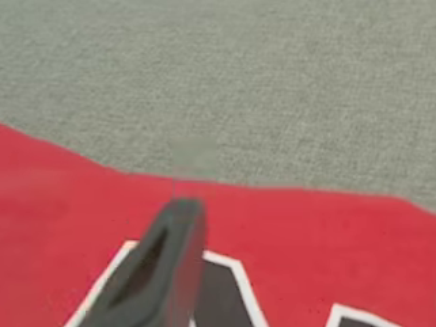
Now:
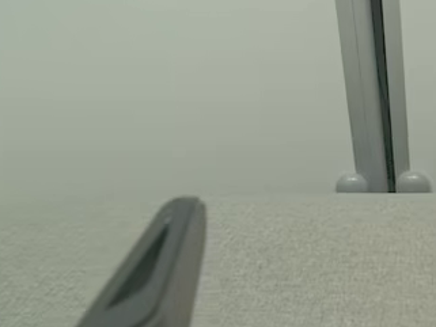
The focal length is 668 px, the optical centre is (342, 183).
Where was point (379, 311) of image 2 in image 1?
out of view
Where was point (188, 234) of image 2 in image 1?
on the gripper
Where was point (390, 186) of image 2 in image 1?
out of view
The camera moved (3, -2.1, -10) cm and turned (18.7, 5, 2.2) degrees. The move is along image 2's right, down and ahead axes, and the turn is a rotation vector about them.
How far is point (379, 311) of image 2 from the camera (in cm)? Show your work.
In image 1: out of view, so can't triangulate
Depth by eye ≈ 33.3 cm
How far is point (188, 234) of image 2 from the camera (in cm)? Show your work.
In image 1: it moves with the camera, so can't triangulate
Depth by eye ≈ 9.9 cm
